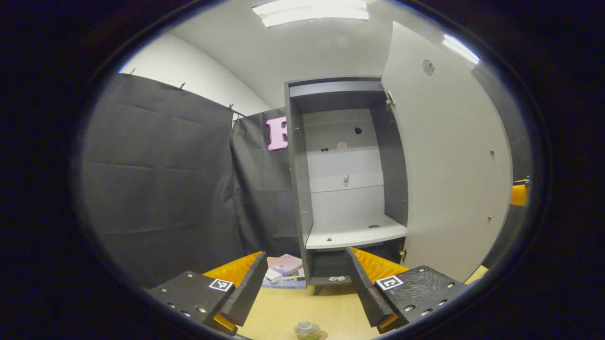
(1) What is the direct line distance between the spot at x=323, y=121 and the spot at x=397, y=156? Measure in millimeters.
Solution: 476 mm.
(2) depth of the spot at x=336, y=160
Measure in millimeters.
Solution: 790 mm.
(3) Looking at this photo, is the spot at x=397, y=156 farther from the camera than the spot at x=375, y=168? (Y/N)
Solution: N.
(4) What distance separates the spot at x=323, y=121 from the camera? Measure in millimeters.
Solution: 820 mm.
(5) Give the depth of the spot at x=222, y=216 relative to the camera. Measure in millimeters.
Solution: 1066 mm.
